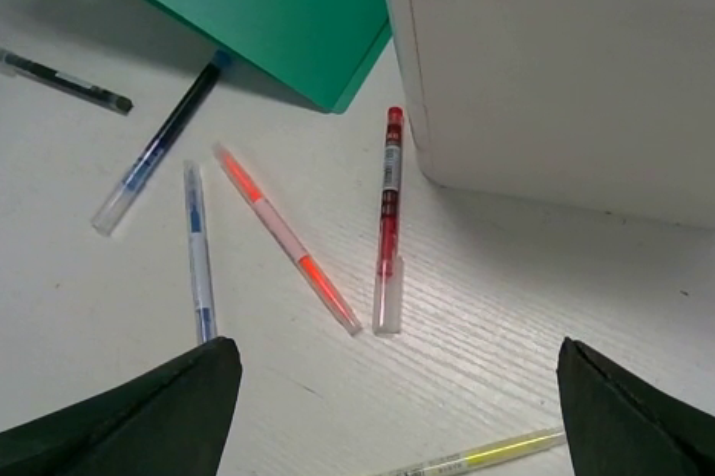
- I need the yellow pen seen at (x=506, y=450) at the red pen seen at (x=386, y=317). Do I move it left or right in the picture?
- left
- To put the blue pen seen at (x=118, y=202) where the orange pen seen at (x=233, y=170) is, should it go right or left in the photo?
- right
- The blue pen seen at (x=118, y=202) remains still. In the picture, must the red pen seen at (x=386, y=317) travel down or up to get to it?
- up
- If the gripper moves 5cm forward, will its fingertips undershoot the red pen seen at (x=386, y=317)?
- yes
